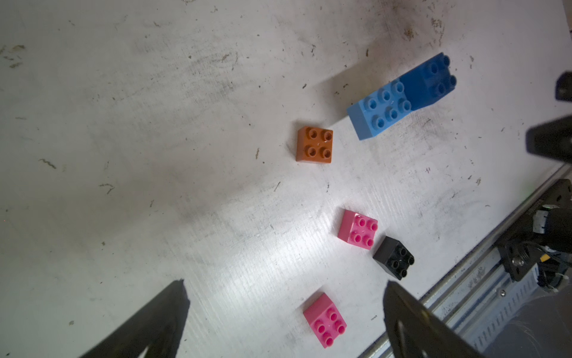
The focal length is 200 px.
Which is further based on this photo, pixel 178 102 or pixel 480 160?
pixel 480 160

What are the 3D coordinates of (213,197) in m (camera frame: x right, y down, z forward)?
(-0.067, 0.016, 0.188)

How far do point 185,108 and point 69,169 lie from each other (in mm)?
99

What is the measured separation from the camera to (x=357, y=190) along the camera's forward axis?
0.765 feet

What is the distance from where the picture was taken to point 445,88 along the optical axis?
0.568 feet

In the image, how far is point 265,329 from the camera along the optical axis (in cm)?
20.3

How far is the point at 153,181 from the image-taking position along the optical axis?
0.174 m

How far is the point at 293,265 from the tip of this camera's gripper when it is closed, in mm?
122

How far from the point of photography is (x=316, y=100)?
217 millimetres

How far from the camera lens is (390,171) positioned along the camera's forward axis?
246 millimetres

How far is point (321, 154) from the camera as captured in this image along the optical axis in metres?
0.196

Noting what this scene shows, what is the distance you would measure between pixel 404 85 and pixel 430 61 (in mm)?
24

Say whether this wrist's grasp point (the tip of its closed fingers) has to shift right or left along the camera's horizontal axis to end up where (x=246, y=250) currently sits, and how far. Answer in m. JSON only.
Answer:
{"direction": "left", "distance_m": 0.037}

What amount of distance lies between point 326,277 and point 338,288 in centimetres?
2.1

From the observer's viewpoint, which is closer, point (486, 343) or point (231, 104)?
point (231, 104)

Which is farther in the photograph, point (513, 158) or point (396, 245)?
point (513, 158)

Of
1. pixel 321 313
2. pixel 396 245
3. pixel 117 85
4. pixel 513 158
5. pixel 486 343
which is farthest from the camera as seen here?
pixel 513 158

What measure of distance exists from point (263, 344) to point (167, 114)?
0.228 meters

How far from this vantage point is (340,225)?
227 millimetres

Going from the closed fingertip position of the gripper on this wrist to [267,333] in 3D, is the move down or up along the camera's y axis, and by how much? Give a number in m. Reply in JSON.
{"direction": "down", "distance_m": 0.098}

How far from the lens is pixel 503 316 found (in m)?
0.302

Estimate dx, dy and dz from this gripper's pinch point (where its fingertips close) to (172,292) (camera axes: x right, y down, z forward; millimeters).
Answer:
(-47, -5, -11)

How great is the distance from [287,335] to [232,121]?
21.4 centimetres

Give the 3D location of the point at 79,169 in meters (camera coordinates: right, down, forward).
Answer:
(-0.164, -0.007, 0.159)

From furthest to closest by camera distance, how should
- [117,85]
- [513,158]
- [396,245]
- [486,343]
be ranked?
[513,158], [486,343], [396,245], [117,85]

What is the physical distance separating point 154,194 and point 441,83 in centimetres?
26.5

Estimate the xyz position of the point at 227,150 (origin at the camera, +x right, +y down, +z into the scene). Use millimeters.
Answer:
(-55, -26, 191)
